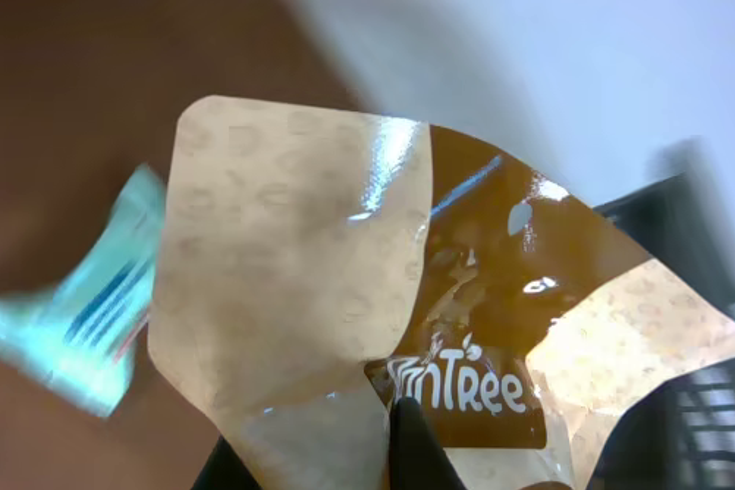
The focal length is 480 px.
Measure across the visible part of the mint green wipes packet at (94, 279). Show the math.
True span ~ 15.3 cm
Edges: (35, 379), (156, 176)
Apparent span = sqrt((156 - 35)**2 + (379 - 176)**2) = 236 px
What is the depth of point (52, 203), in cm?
29.4
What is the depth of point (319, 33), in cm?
50.4
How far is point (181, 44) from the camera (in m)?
0.382
